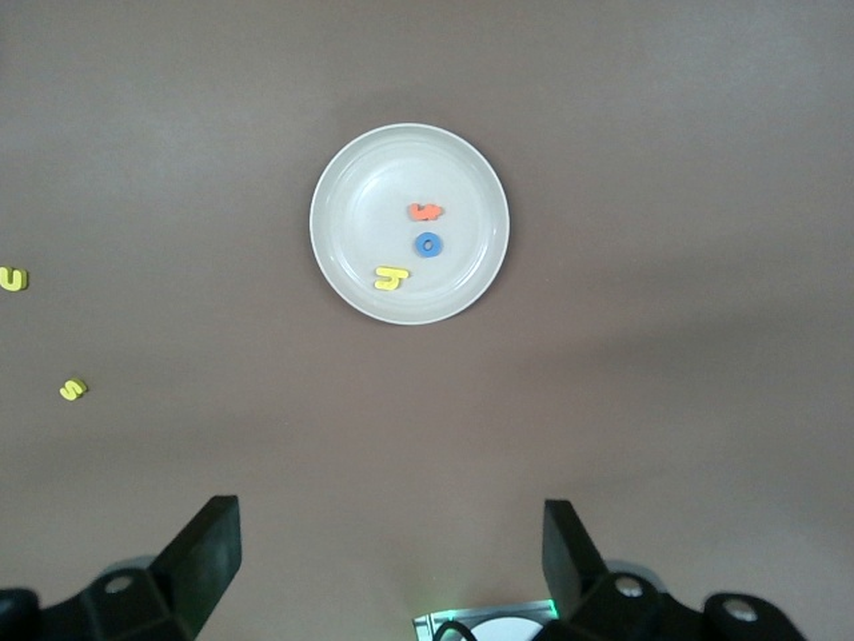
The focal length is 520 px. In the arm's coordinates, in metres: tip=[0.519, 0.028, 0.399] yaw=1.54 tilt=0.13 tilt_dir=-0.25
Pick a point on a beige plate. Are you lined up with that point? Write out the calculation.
Beige plate: pixel (354, 202)
Going straight down, the gripper lands at: (426, 289)
Gap right in the picture: about -0.072 m
Gap up in the picture: about 0.091 m
Picture right, in the arm's axes = (cos(yaw), sin(yaw)) = (cos(1.54), sin(1.54)) = (0.031, 1.000)
Picture up, in the arm's axes = (-sin(yaw), cos(yaw)) = (-1.000, 0.031)
Move = gap right * picture right + gap up * picture up = -0.072 * (0.031, 1.000) + 0.091 * (-1.000, 0.031) = (-0.093, -0.069) m
New position = tip + move = (0.519, 0.028) + (-0.093, -0.069) = (0.426, -0.041) m
Distance to move = sqrt((-0.093)^2 + (-0.069)^2) = 0.116 m
Lined up (within 0.02 m)? 0.116 >= 0.02, so no
